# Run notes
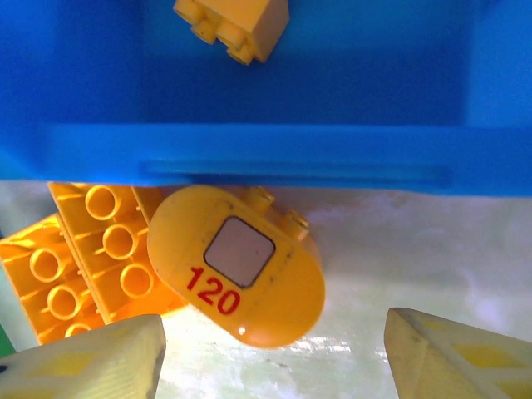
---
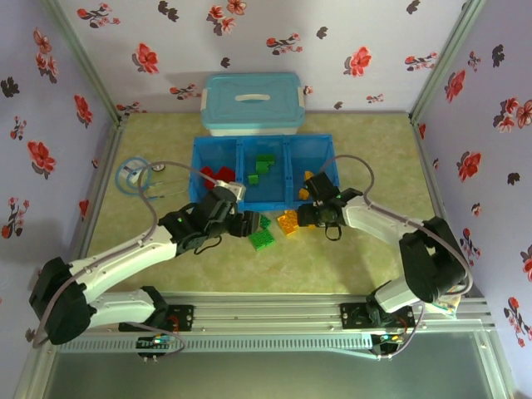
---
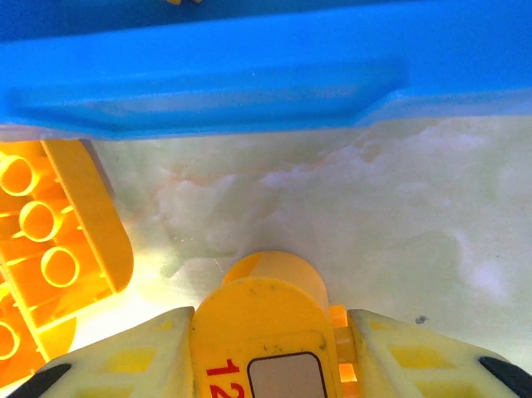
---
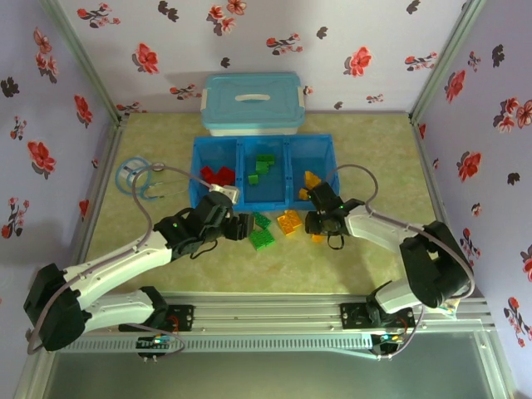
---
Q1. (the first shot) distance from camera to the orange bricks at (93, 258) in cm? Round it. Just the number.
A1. 12

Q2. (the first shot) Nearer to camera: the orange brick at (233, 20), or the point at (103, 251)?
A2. orange brick at (233, 20)

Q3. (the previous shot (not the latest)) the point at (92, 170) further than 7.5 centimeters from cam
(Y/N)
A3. Y

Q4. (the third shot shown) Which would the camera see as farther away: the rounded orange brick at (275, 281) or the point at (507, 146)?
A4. point at (507, 146)

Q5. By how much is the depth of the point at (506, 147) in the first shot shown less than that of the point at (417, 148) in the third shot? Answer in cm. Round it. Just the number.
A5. 3

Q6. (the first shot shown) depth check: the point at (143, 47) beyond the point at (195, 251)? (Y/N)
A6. Y

